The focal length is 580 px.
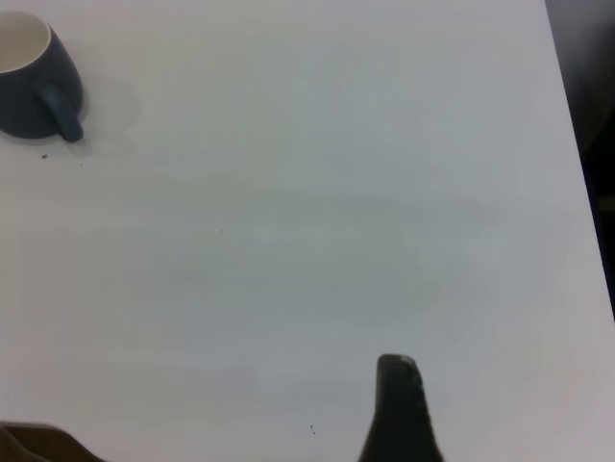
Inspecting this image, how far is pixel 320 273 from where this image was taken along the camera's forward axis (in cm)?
50.4

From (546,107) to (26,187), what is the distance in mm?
512

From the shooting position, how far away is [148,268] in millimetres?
503

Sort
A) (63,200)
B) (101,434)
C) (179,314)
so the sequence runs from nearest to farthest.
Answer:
(101,434) < (179,314) < (63,200)

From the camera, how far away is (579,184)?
0.557 meters

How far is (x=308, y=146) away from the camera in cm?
57.0

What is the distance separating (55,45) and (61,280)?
204 mm

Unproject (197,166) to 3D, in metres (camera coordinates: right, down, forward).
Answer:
(-0.099, -0.066, 0.555)

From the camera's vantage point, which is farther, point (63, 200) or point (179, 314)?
point (63, 200)

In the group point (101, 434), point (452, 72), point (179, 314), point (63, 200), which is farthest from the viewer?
point (452, 72)

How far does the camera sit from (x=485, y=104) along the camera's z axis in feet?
1.975

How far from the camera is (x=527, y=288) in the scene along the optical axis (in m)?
0.503

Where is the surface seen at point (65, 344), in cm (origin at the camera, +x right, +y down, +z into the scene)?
(-18.8, 8.6, 46.9)

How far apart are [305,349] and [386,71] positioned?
317mm

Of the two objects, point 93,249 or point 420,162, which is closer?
point 93,249

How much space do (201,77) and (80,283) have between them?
9.76 inches

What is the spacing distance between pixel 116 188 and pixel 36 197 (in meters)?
0.071

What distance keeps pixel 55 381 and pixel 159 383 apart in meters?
0.079

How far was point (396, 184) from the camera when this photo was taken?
1.809ft

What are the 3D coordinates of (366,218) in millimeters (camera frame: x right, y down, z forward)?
(59, -16, 533)

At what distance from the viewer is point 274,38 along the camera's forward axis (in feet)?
2.096

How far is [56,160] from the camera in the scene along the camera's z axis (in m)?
0.554

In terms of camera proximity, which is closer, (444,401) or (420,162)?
(444,401)
